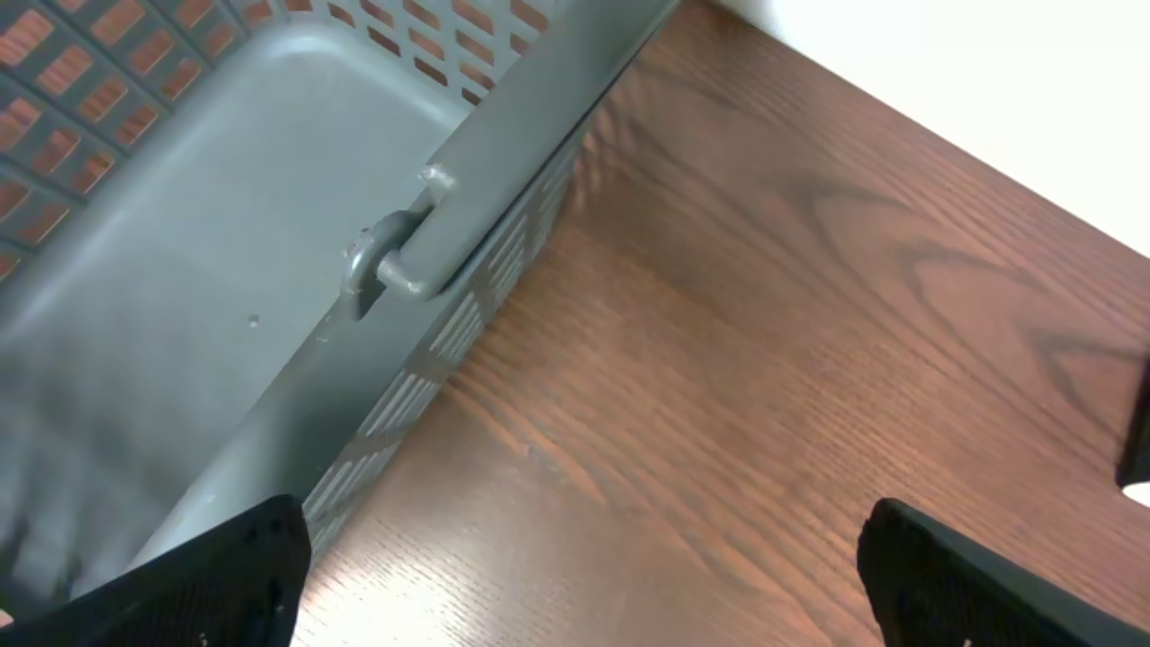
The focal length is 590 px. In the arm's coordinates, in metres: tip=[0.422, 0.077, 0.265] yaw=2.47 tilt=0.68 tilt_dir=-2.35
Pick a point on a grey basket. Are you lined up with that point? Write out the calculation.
Grey basket: pixel (284, 169)
Where the gripper would land if lowered vertically: (539, 476)
Gap right in the image ≈ -0.173 m
Gap up in the image ≈ 0.195 m
Image right, in the arm's axes = (cos(yaw), sin(yaw)) = (cos(2.47), sin(2.47)) = (-0.783, 0.622)
Image up, in the arm's axes = (-sin(yaw), cos(yaw)) = (-0.622, -0.783)
Move = gap right * image right + gap up * image up = -0.173 * (-0.783, 0.622) + 0.195 * (-0.622, -0.783) = (0.014, -0.260) m
Target = tip + move = (0.422, 0.077) + (0.014, -0.260) = (0.436, -0.183) m
Length of the move = sqrt(0.014^2 + (-0.260)^2) = 0.260 m
Lined up (within 0.02 m)? 0.260 >= 0.02, so no
